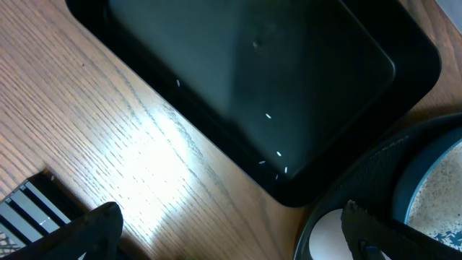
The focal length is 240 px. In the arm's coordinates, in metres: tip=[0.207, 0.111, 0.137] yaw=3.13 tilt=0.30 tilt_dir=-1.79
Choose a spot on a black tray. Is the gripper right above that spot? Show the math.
Black tray: at (292, 76)
Spot straight below the gripper: (223, 140)
Offset right in the image ≈ 0.068 m
Offset up in the image ≈ 0.064 m
Image right, in the arm's axes = (cos(yaw), sin(yaw)) = (cos(3.13), sin(3.13)) = (-1.000, 0.012)
Image up, in the arm's axes = (-sin(yaw), cos(yaw)) = (-0.012, -1.000)
Move = offset right × image right + offset up × image up = 0.068 × (-1.000, 0.012) + 0.064 × (-0.012, -1.000) = (-0.069, -0.063) m
Target = tip + move = (0.207, 0.111) + (-0.069, -0.063) = (0.138, 0.048) m
Length of the move = √((-0.069)² + (-0.063)²) = 0.093 m
Lined up (within 0.02 m)? 0.093 ≥ 0.02, so no
